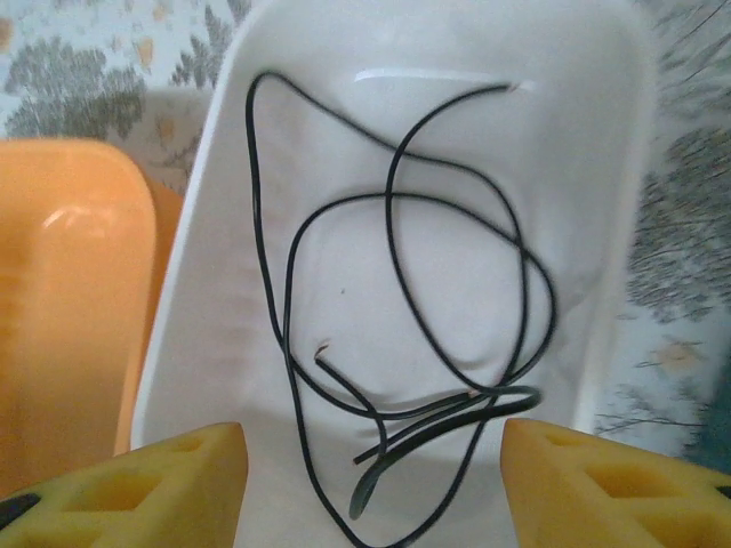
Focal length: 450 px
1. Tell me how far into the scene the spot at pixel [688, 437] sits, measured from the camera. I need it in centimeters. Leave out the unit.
18.0
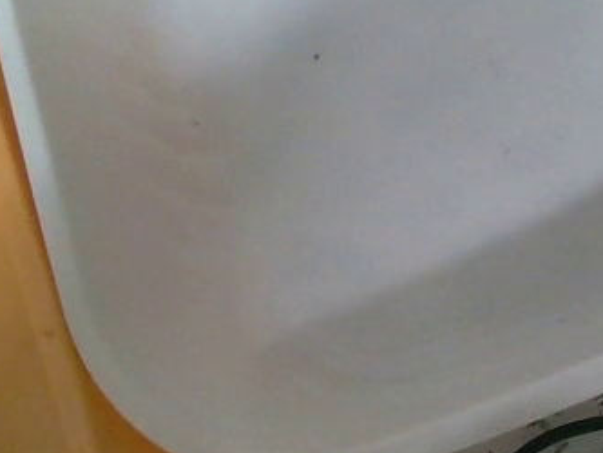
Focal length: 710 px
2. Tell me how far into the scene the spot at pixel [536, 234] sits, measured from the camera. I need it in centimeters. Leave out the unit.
17.2
